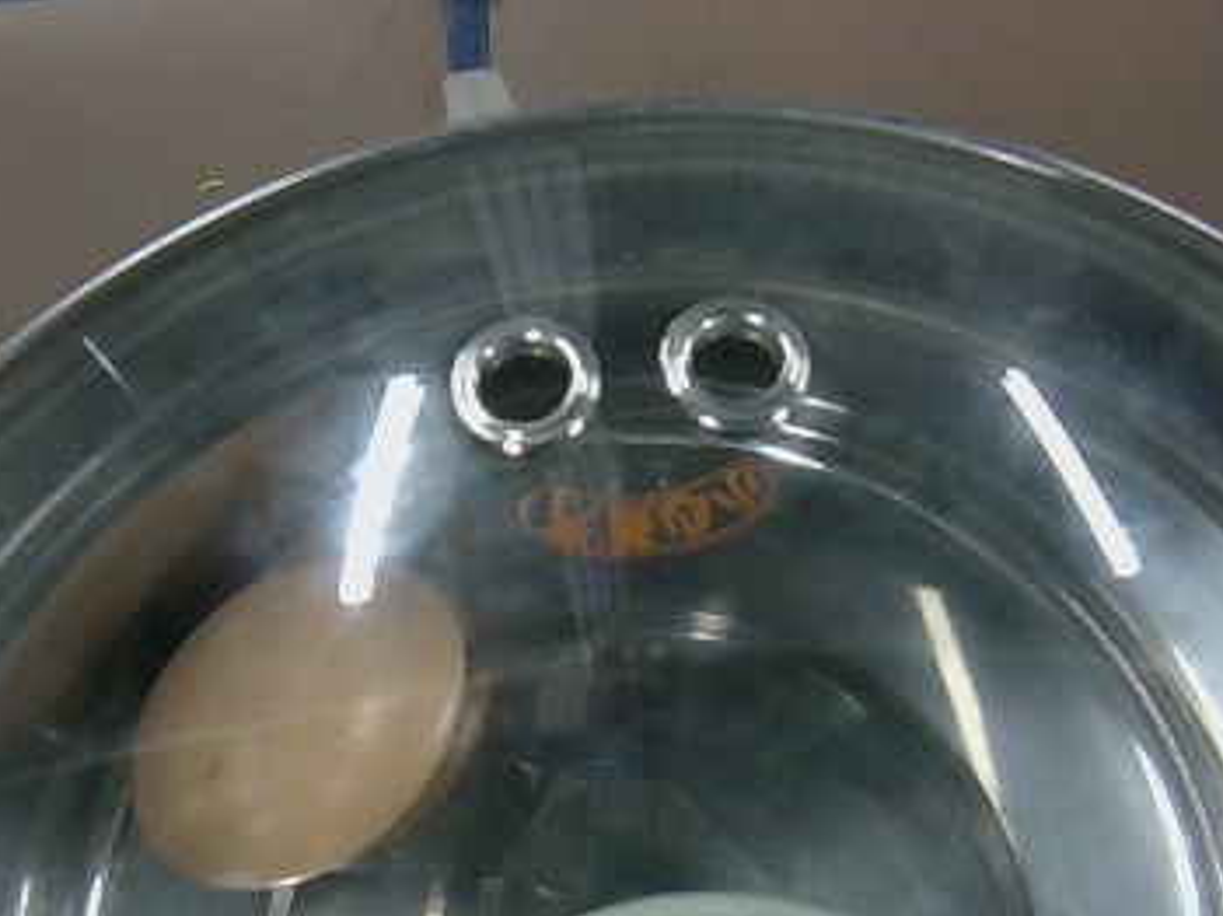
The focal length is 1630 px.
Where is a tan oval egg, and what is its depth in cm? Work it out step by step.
Location: (302, 718)
Opposite edges: (141, 727), (456, 727)
Apparent size = 456 - 141 = 315 px
Real size ≈ 4.4 cm
Depth = focal length × real size / apparent size = 1630 × 4.4 / 315 = 22.8 cm
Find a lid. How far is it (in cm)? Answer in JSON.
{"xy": [536, 526], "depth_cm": 22.3}
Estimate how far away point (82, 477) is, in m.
0.197
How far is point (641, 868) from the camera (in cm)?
25.0
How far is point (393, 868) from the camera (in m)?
0.235
